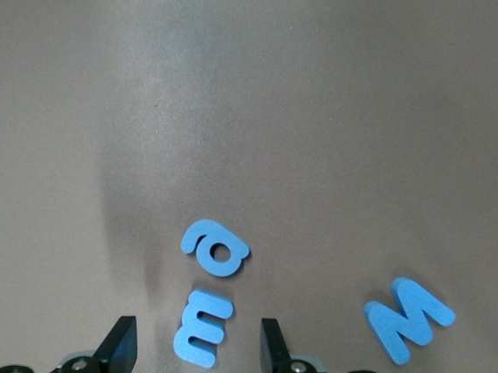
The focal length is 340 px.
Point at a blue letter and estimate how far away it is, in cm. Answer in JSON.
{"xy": [208, 233], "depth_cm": 17.8}
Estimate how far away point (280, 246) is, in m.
0.183
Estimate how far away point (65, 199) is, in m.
0.190
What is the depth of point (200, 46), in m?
0.188
